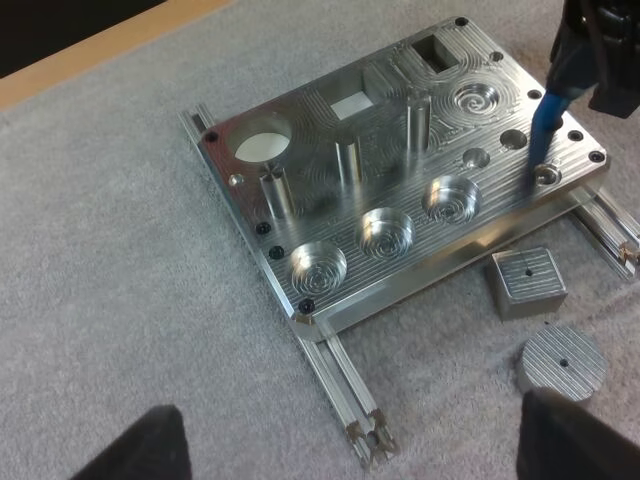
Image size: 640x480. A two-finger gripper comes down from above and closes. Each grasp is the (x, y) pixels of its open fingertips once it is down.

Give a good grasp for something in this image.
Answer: [[253, 206], [306, 190]]

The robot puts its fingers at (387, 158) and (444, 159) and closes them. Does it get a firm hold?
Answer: No

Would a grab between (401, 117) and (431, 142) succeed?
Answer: Yes

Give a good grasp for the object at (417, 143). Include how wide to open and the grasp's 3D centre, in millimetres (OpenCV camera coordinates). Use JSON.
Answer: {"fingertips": [[389, 130], [444, 130]], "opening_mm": 38, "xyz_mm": [58, -84, 426]}

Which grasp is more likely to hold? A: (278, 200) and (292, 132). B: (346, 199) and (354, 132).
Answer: B

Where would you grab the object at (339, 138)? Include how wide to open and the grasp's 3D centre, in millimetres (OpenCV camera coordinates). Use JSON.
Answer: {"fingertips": [[324, 164], [376, 164]], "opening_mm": 36, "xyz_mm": [12, -59, 420]}

